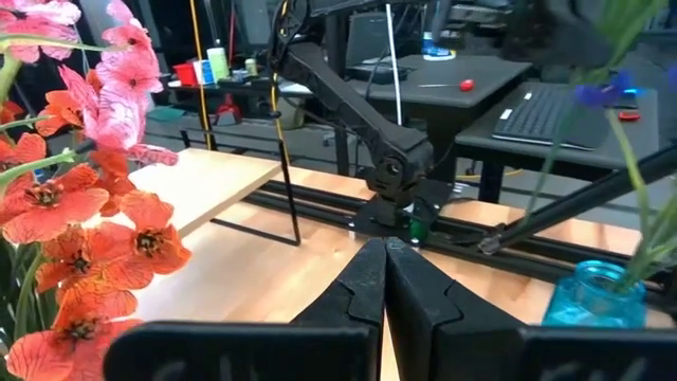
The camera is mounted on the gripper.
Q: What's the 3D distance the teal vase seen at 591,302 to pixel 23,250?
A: Roughly 37.4 cm in a straight line.
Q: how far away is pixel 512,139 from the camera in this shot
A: I'd say 69.0 cm.
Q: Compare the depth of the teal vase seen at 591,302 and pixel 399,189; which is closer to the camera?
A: the teal vase seen at 591,302
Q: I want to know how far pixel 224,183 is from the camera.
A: I'd say 43.9 cm.
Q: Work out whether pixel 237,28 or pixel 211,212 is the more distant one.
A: It would be pixel 237,28.
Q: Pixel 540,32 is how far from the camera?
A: Roughly 26.3 cm from the viewpoint.
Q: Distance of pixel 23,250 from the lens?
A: Estimated at 15.0 cm.
